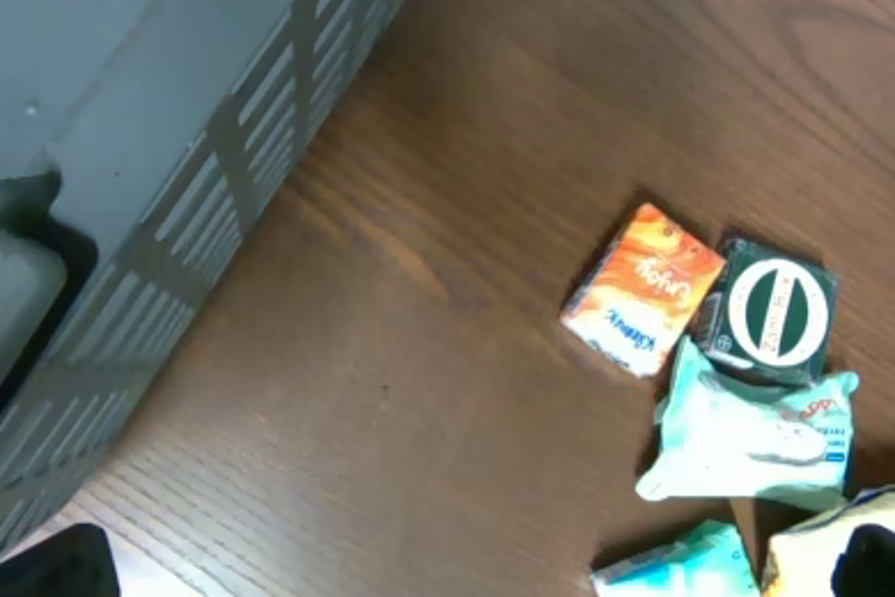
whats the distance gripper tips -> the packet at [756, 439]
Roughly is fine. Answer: 31cm
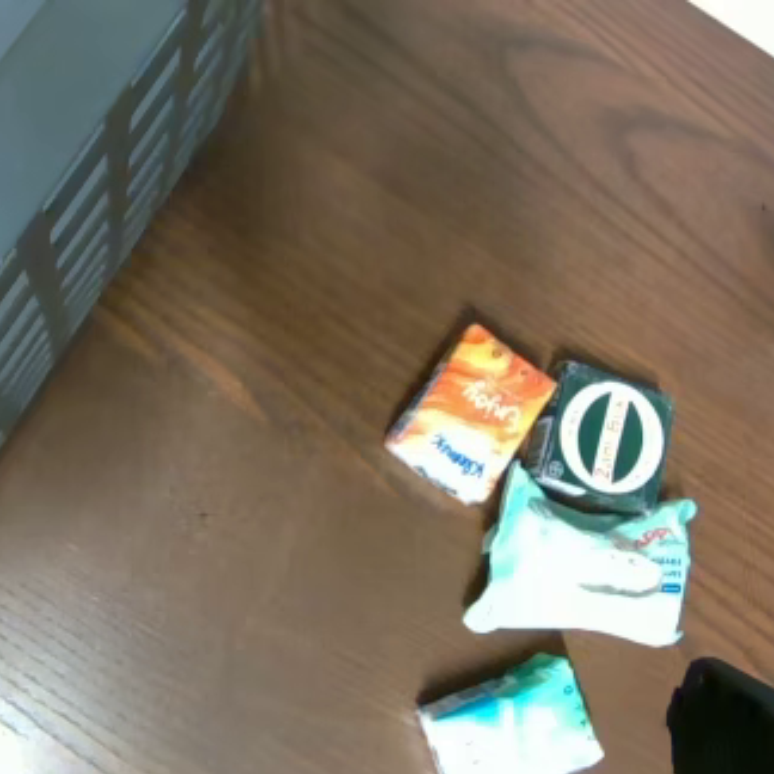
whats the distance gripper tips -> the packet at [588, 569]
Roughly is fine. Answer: 31cm
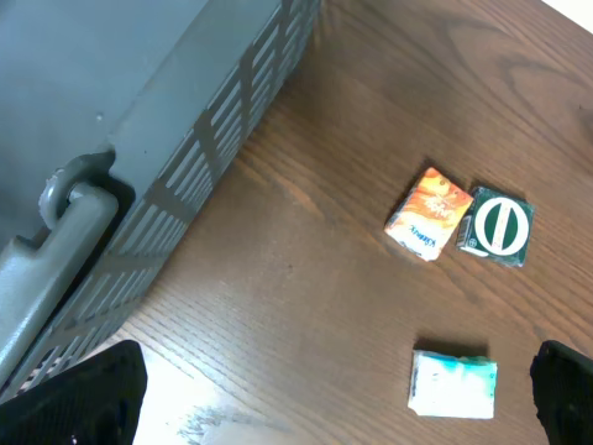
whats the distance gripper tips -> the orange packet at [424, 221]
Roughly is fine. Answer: 29cm
